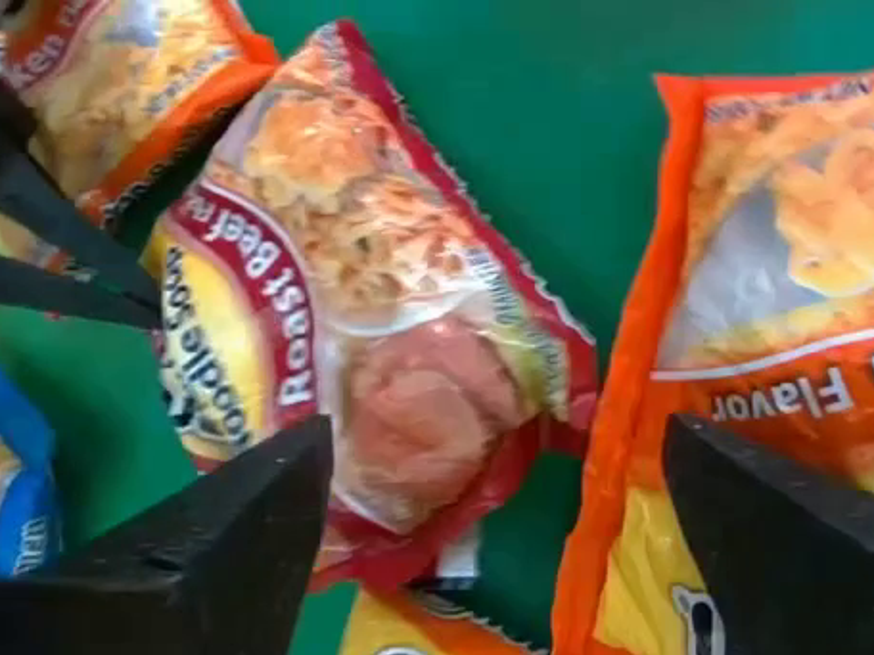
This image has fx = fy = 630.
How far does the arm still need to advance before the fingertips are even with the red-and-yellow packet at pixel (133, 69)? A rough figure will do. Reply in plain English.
In the gripper's forward direction, the gap from the tips to the red-and-yellow packet at pixel (133, 69) measures 11 cm.
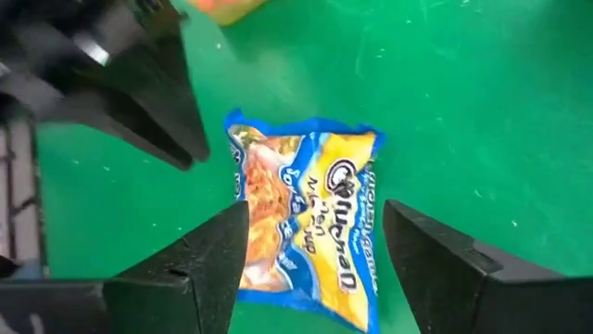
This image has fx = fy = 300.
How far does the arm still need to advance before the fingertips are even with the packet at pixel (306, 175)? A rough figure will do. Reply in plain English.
In the gripper's forward direction, the gap from the tips to the packet at pixel (306, 175) measures 8 cm.
